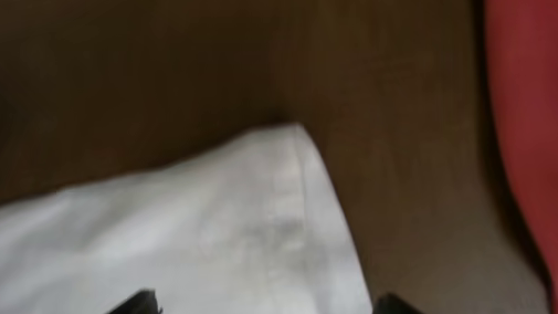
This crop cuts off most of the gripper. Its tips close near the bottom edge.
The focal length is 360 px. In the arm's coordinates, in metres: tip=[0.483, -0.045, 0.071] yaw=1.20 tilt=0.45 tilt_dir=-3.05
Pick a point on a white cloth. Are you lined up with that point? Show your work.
White cloth: at (218, 230)
Spot straight below the gripper: (300, 247)
Gap right in the picture ≈ -0.041 m
Gap up in the picture ≈ 0.007 m
Picture right, in the arm's axes = (cos(yaw), sin(yaw)) = (cos(1.20), sin(1.20)) = (0.362, 0.932)
Picture up, in the arm's axes = (-sin(yaw), cos(yaw)) = (-0.932, 0.362)
Move = gap right × picture right + gap up × picture up = -0.041 × (0.362, 0.932) + 0.007 × (-0.932, 0.362) = (-0.021, -0.036) m
New position = tip + move = (0.483, -0.045) + (-0.021, -0.036) = (0.462, -0.081) m
Length of the move = √((-0.021)² + (-0.036)²) = 0.042 m
Lined up (within 0.02 m)? 0.042 ≥ 0.02, so no
